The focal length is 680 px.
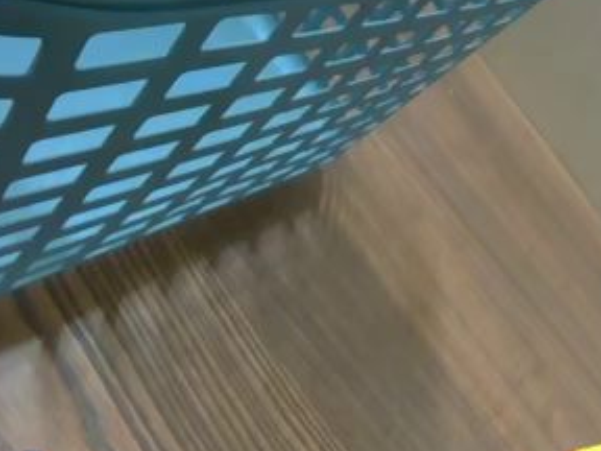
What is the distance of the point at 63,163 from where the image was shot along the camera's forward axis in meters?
0.220

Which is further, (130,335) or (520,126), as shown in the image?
(520,126)

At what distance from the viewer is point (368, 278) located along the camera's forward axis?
1.655ft

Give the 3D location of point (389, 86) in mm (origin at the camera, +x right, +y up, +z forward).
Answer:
(47, 73, 356)

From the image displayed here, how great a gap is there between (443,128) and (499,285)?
0.569 feet

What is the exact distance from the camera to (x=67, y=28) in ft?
0.483

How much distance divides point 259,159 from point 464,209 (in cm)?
31.2

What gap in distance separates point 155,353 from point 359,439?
14.0 centimetres

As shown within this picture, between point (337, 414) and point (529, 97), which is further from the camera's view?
point (529, 97)

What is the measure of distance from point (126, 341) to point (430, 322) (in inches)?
9.36

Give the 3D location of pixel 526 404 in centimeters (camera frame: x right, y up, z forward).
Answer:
(18.5, -14.6, 52.9)

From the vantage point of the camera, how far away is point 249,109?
0.882 ft

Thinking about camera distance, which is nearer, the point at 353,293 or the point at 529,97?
the point at 353,293

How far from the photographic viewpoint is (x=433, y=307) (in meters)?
0.527

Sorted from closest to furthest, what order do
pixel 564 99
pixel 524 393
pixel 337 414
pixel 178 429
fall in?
pixel 178 429 < pixel 337 414 < pixel 524 393 < pixel 564 99

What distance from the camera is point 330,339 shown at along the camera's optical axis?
457 millimetres

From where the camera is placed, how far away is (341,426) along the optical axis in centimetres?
42.4

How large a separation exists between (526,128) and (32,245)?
2.051 feet

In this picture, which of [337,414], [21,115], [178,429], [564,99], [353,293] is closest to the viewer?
[21,115]

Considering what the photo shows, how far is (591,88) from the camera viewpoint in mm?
729

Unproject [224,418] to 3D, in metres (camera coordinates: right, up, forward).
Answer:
(-0.042, -0.109, 0.388)

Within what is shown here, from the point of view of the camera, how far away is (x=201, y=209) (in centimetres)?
40.7

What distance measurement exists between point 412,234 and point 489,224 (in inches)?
4.35
